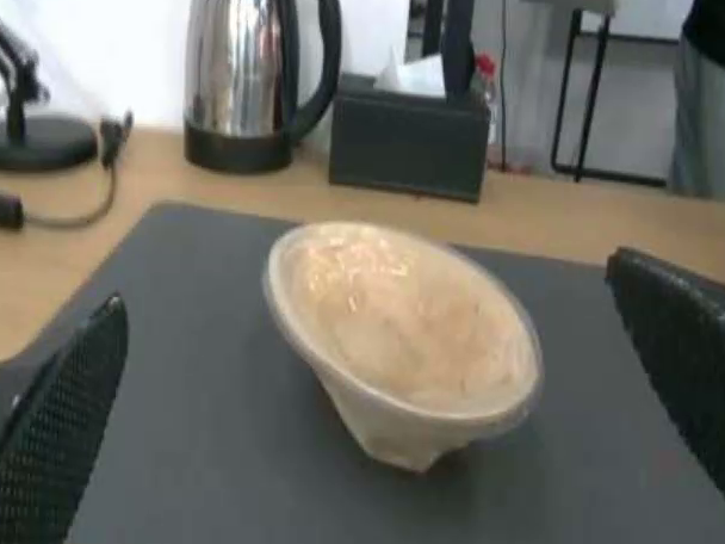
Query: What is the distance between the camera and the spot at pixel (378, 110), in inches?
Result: Roughly 28.4in
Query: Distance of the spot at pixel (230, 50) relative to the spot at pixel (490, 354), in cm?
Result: Roughly 47.4cm
